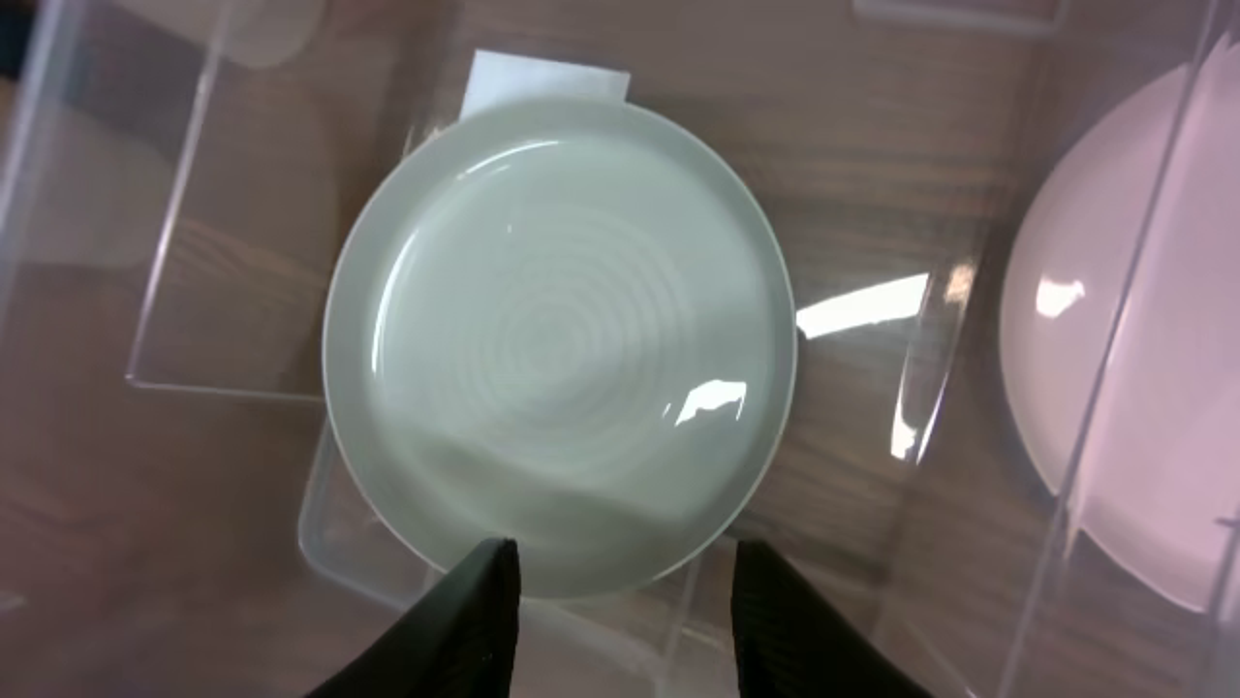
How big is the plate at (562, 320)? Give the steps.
Real span ≈ 19.1 cm
Opposite edges: (559, 99), (559, 598)
Apparent span = 598 − 99 = 499 px
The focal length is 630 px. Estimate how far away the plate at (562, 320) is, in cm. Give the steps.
Distance = focal length × real span / apparent span = 630 × 19.1 / 499 = 24.1 cm
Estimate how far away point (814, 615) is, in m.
0.068
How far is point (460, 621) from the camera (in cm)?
6.8
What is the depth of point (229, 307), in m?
0.305
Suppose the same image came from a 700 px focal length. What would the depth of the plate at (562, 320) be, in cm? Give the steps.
Distance = focal length × real span / apparent span = 700 × 19.1 / 499 = 26.8 cm
